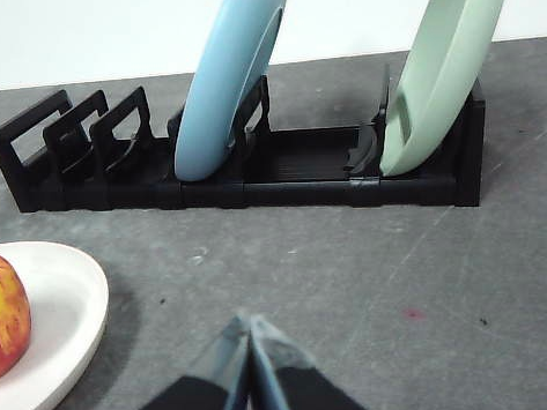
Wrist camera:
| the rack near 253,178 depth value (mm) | 454 |
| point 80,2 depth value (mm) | 792 |
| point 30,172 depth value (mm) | 484 |
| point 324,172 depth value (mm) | 459 |
